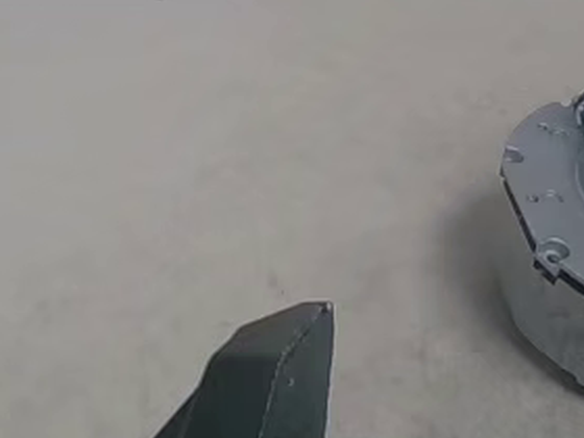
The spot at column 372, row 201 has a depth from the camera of 24.0 cm.
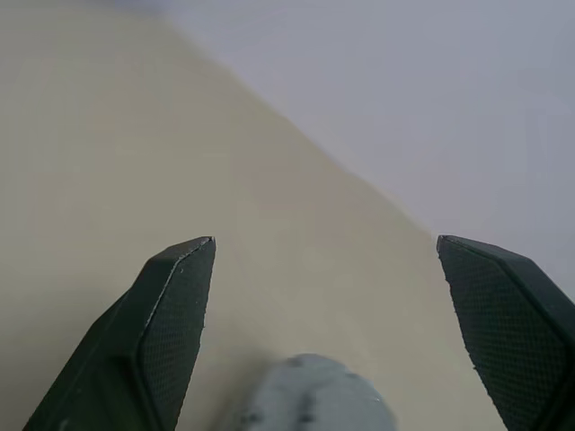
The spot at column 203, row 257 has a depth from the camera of 9.4 cm.
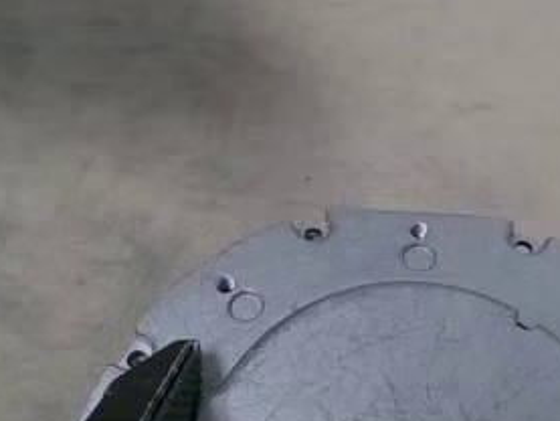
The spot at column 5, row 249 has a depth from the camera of 15.7 cm.
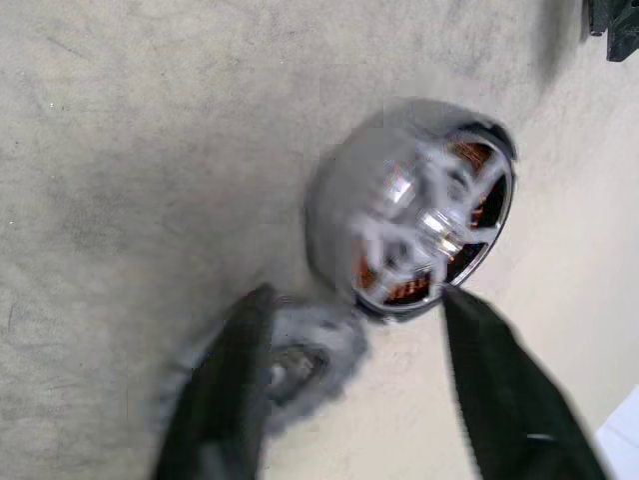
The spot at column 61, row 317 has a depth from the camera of 11.5 cm.
